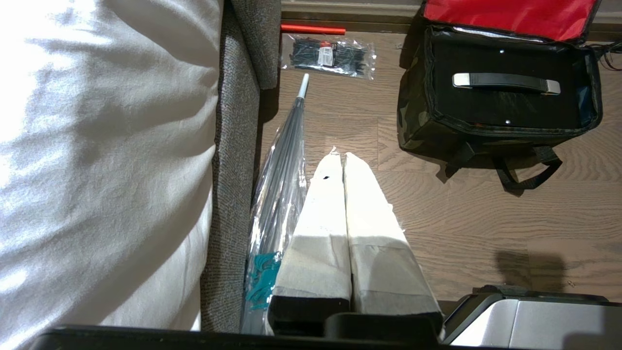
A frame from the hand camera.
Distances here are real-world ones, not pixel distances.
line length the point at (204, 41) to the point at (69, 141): 202 millimetres
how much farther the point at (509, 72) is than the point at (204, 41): 287 millimetres
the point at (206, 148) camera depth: 347 millimetres
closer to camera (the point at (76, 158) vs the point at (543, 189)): the point at (76, 158)
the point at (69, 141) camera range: 161 millimetres
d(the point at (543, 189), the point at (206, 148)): 735 millimetres
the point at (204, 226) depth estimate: 332 millimetres
